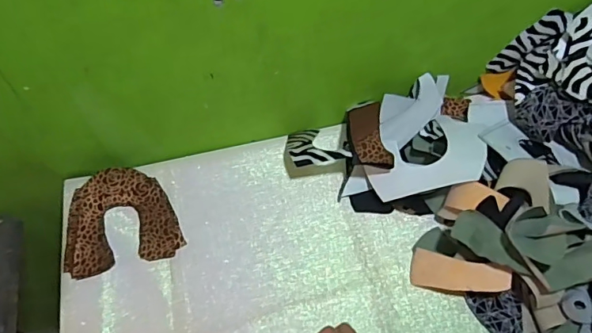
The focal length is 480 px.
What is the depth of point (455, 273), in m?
0.646
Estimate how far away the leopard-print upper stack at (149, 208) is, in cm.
72.1
